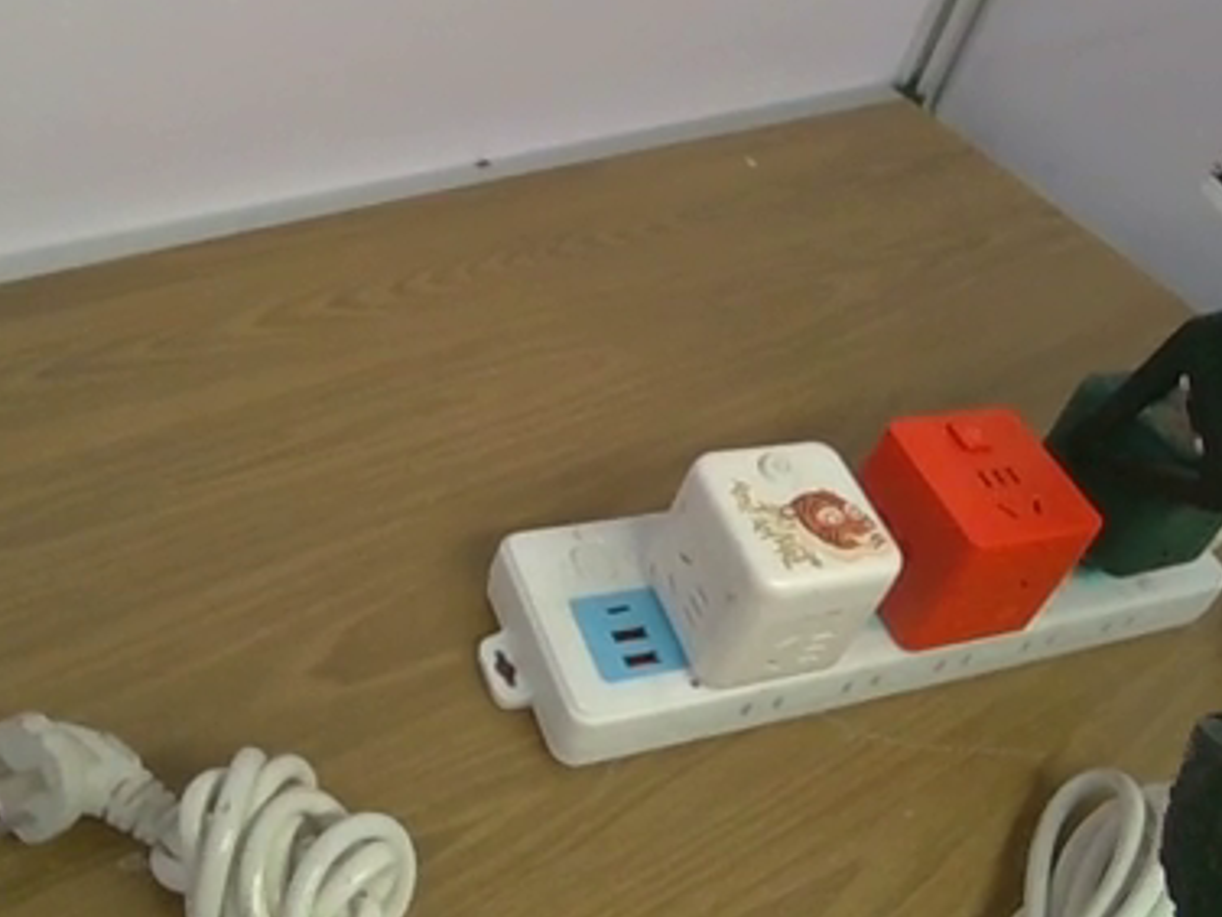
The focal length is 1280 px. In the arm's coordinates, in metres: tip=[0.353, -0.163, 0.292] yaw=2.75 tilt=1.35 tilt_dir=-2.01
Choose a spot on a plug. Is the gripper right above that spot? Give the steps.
Plug: pixel (50, 772)
Spot straight below the gripper: below the image
Error right in the image ≈ -0.083 m
Error up in the image ≈ 0.144 m
Image right, in the arm's axes = (cos(yaw), sin(yaw)) = (cos(2.75), sin(2.75)) = (-0.924, 0.382)
Image up, in the arm's axes = (-sin(yaw), cos(yaw)) = (-0.382, -0.924)
Move = error right × image right + error up × image up = -0.083 × (-0.924, 0.382) + 0.144 × (-0.382, -0.924) = (0.022, -0.165) m
Target = tip + move = (0.353, -0.163) + (0.022, -0.165) = (0.375, -0.328) m
Length of the move = √(0.022² + (-0.165)²) = 0.166 m
Lined up (within 0.02 m)? 0.166 ≥ 0.02, so no
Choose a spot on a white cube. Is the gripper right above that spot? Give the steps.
White cube: pixel (771, 560)
Spot straight below the gripper: below the image
Error right in the image ≈ 0.111 m
Error up in the image ≈ 0.209 m
Image right, in the arm's axes = (cos(yaw), sin(yaw)) = (cos(2.75), sin(2.75)) = (-0.924, 0.382)
Image up, in the arm's axes = (-sin(yaw), cos(yaw)) = (-0.382, -0.924)
Move = error right × image right + error up × image up = 0.111 × (-0.924, 0.382) + 0.209 × (-0.382, -0.924) = (-0.182, -0.151) m
Target = tip + move = (0.353, -0.163) + (-0.182, -0.151) = (0.171, -0.314) m
Length of the move = √((-0.182)² + (-0.151)²) = 0.236 m
Lined up (within 0.02 m)? 0.236 ≥ 0.02, so no
